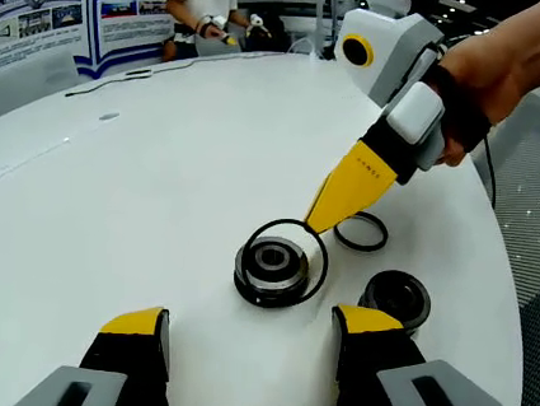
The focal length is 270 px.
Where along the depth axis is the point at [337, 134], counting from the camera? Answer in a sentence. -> From where the picture was taken, the point at [337, 134] is about 37.2 cm away.
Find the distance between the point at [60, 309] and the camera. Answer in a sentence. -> The estimated depth of the point at [60, 309] from the camera is 11.8 cm.
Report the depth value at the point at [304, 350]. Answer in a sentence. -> The range from the camera to the point at [304, 350] is 12.4 cm.
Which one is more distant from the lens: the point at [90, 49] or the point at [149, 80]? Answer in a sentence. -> Looking at the point at [90, 49] and the point at [149, 80], the one further back is the point at [90, 49].
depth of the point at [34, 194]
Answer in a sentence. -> The point at [34, 194] has a depth from the camera of 20.7 cm.
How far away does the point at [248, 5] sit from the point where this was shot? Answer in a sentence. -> The estimated depth of the point at [248, 5] from the camera is 210.7 cm.
